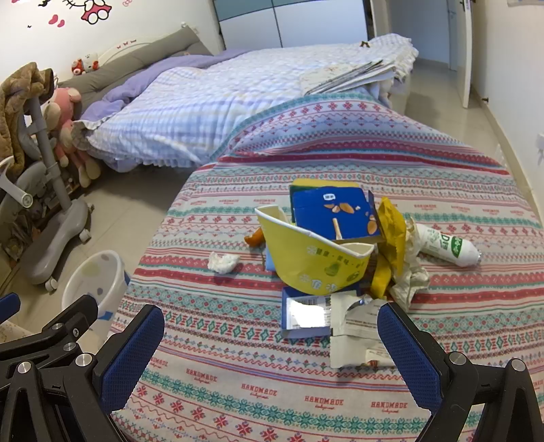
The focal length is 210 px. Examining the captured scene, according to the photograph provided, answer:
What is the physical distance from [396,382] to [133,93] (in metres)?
1.420

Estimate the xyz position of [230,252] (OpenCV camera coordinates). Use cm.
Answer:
(-6.7, 4.4, 36.6)

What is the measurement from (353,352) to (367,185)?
0.973 ft

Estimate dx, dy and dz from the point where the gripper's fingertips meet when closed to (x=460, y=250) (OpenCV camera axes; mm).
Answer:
(273, -1, 113)

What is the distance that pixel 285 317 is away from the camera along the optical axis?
253 millimetres

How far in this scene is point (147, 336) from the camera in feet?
0.271

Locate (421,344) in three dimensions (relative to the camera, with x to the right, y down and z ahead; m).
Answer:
(0.060, 0.047, 0.066)

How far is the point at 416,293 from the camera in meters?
0.260

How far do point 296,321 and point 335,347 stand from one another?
0.182ft

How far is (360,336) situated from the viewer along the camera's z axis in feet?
0.721

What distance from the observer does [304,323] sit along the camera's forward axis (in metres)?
0.243

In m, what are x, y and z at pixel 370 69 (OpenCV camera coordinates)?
(0.233, -0.365, 0.402)

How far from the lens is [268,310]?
0.297 m

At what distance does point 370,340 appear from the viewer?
21.7cm

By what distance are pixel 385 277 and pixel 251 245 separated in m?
0.208

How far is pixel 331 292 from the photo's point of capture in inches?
10.05

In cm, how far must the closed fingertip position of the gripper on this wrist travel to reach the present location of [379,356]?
17.9

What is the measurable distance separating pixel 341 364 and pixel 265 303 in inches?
5.31

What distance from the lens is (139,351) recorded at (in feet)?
0.243

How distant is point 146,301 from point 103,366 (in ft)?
1.117
